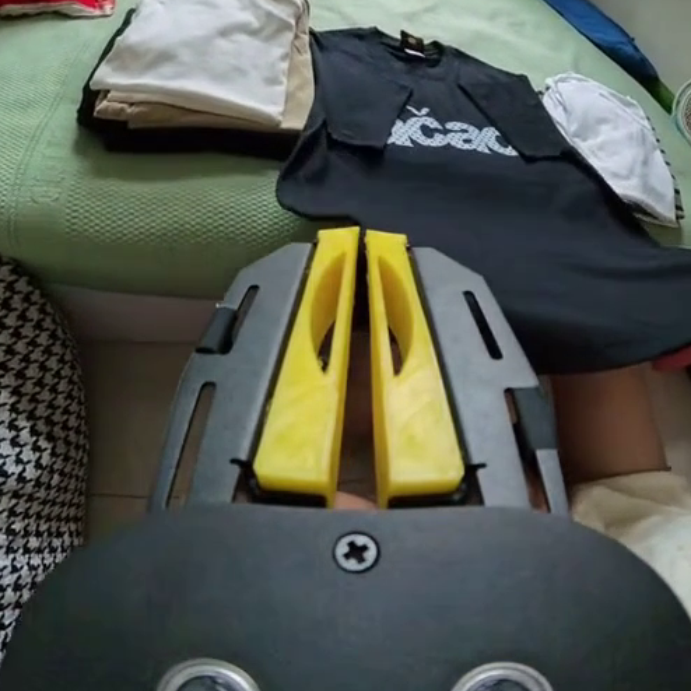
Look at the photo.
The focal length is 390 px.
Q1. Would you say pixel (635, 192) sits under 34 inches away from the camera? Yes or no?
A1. yes

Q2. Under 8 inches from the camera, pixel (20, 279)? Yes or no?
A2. no

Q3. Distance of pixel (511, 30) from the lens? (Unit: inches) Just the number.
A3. 34.3

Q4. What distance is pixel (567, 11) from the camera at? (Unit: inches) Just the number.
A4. 43.1

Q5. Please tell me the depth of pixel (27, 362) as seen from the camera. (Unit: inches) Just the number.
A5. 19.0

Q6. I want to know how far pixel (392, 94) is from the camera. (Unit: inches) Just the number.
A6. 21.7

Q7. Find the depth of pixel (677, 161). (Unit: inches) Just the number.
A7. 31.1

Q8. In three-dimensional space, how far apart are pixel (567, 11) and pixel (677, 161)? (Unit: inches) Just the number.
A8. 37.3

